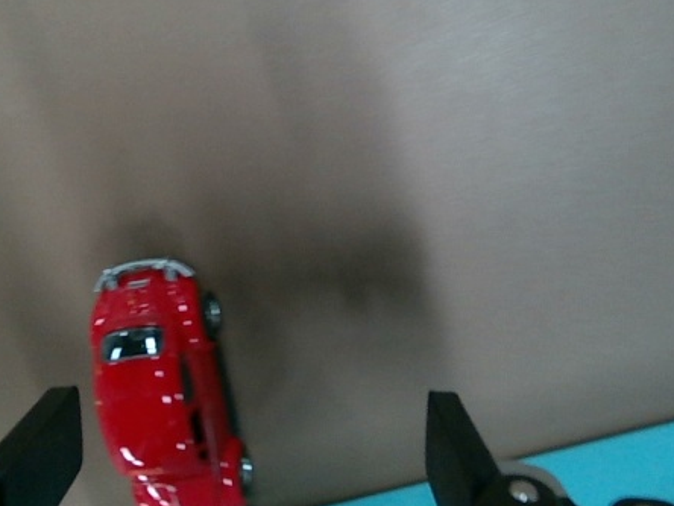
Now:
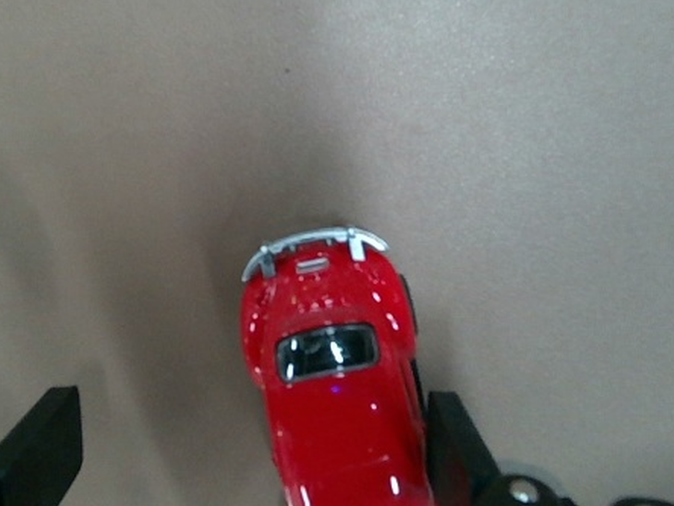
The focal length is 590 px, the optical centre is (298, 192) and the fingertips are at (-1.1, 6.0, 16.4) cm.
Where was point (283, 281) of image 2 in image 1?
[118, 294]
